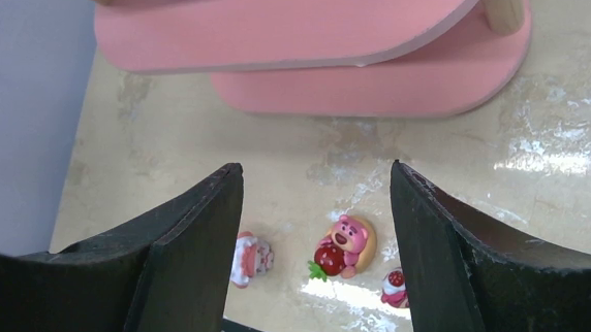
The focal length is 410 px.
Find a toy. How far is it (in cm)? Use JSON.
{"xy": [253, 255], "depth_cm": 44.2}
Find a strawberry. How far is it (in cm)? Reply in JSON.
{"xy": [329, 256], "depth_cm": 38.5}
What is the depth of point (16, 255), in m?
0.69
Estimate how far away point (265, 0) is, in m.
0.30
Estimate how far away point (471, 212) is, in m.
0.10
